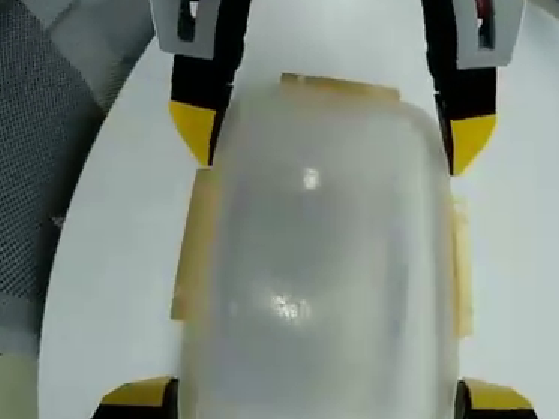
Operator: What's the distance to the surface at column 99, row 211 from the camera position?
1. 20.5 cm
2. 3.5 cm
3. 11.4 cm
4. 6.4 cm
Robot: 1
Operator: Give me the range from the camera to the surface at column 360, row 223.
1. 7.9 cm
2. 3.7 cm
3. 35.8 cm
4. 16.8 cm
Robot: 4
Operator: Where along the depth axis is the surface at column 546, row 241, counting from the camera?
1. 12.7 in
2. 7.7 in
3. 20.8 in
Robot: 2
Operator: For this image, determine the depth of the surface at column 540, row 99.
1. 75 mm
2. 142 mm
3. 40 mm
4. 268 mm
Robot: 4
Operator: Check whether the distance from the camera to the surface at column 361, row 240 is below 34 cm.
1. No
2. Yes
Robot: 2
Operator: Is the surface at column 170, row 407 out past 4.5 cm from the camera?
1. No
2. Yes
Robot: 2
